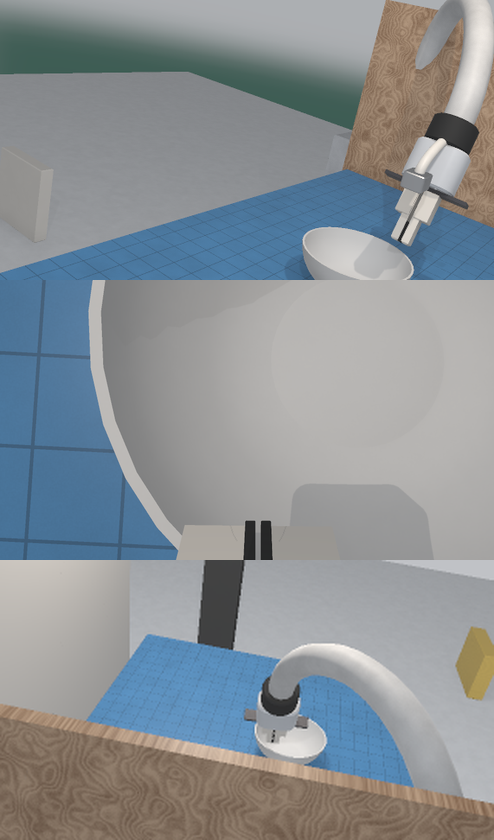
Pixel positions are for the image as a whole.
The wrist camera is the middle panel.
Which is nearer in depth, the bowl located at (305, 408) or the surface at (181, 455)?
Between the bowl located at (305, 408) and the surface at (181, 455), the one that comes first in depth is the surface at (181, 455).
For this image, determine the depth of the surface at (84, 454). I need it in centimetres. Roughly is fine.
The surface at (84, 454) appears at a camera distance of 16 centimetres.
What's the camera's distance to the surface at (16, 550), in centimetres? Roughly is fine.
The depth of the surface at (16, 550) is 16 centimetres.
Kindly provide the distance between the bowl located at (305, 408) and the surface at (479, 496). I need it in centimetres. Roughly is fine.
The distance of the bowl located at (305, 408) from the surface at (479, 496) is about 6 centimetres.
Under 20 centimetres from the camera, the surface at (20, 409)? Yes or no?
yes
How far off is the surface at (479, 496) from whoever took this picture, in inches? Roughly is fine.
The surface at (479, 496) has a depth from the camera of 6 inches.
